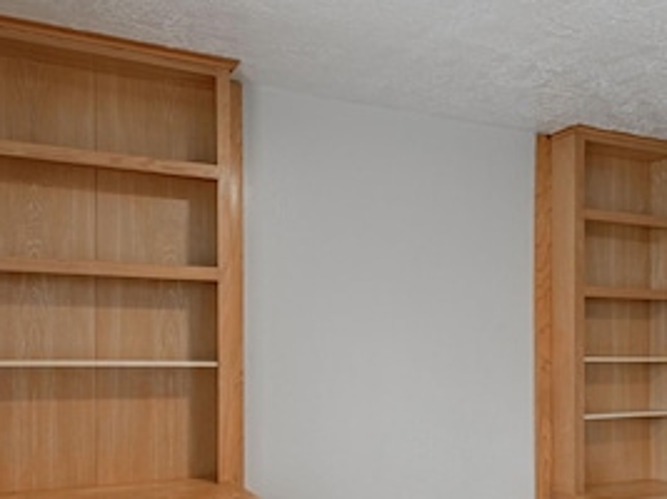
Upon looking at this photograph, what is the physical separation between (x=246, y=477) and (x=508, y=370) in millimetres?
1425

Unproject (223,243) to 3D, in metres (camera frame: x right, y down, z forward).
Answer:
(-0.41, -0.01, 3.10)

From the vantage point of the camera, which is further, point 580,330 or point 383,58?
point 580,330

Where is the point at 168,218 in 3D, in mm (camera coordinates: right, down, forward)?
(-643, -109, 3258)

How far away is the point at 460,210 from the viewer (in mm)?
3805

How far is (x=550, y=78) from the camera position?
3.24 metres

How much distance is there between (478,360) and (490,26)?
165 centimetres

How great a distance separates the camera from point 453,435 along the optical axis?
365 cm

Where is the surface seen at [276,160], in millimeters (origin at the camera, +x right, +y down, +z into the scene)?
(-228, -366, 3459)

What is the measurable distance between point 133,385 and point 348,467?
100 cm

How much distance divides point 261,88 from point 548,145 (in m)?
1.52

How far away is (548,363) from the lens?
388 centimetres

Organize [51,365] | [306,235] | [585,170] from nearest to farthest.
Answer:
[51,365], [306,235], [585,170]

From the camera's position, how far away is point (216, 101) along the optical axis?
3301 millimetres

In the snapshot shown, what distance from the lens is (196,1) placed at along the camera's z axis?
2711 millimetres

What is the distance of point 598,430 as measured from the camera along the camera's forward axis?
3.98 m

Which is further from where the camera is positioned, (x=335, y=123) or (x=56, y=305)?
(x=335, y=123)

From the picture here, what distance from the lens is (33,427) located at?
117 inches

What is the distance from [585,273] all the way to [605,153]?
26.6 inches

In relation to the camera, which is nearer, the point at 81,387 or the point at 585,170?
the point at 81,387

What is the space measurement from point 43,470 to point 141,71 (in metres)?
1.57

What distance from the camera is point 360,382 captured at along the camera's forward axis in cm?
350

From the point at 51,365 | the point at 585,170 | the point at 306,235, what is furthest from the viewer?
the point at 585,170
